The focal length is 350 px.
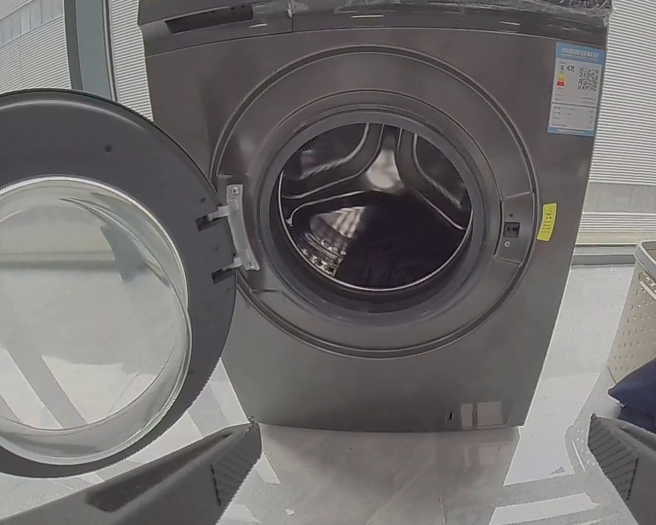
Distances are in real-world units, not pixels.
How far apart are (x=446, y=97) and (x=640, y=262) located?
1.853 ft

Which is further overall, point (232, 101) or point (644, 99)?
point (644, 99)

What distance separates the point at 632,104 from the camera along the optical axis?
0.871m

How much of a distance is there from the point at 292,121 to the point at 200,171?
0.130 m

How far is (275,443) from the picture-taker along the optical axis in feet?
2.309

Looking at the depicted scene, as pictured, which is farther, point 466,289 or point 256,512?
point 256,512

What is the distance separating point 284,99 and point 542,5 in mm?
318

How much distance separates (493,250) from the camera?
1.451 ft

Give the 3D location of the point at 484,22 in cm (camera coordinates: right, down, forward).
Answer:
(15.7, -26.4, 30.4)

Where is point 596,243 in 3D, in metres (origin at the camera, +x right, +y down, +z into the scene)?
(1.083, -0.074, 1.151)

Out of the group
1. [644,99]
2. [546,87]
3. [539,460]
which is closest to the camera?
[546,87]

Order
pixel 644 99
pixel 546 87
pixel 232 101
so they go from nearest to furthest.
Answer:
pixel 546 87, pixel 232 101, pixel 644 99

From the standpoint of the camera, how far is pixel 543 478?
1.678ft

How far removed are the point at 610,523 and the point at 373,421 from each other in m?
0.489

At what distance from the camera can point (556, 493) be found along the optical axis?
1.568ft

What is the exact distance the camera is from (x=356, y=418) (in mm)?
662

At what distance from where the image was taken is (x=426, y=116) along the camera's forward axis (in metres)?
0.382

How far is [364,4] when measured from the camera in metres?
0.325

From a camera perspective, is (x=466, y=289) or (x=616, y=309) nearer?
(x=466, y=289)

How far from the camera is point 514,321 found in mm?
484

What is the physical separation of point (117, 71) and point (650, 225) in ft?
7.345

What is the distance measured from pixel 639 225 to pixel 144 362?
1656mm

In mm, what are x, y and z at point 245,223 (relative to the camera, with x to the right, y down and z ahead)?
(-119, -54, 505)
